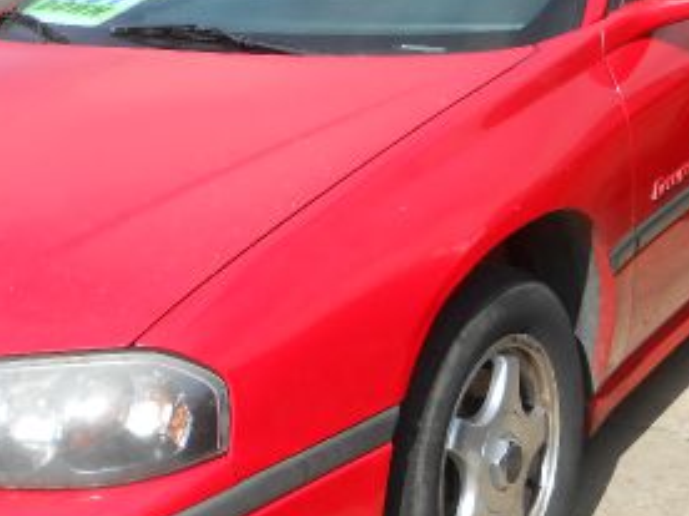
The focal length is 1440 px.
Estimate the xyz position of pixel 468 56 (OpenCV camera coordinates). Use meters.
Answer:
(0.24, -0.39, 2.82)

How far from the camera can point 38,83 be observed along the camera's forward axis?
2.99 m

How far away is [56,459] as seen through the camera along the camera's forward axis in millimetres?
2026

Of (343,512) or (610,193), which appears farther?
(610,193)

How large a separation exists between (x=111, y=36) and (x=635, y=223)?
1241 millimetres

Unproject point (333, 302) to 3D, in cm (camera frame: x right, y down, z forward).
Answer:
(-2, 7, 219)

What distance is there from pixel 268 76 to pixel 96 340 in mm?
949

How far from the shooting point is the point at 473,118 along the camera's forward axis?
2578mm

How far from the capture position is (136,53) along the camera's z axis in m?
3.11

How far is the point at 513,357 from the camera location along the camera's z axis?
8.87 ft

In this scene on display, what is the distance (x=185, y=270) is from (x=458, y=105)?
0.70 meters

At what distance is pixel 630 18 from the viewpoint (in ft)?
9.77

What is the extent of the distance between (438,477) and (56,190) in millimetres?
807

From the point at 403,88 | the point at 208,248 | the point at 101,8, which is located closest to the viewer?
the point at 208,248

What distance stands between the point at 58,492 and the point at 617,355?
1.42m

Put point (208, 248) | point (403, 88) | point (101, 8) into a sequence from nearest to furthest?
point (208, 248)
point (403, 88)
point (101, 8)

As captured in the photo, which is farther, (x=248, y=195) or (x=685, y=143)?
(x=685, y=143)

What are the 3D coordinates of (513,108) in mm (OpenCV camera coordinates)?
(306, -274, 2651)

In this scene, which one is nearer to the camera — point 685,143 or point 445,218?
point 445,218

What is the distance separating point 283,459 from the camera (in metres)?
2.12

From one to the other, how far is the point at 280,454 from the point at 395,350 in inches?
10.9

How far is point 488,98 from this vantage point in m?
2.64

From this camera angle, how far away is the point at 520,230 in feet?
8.67
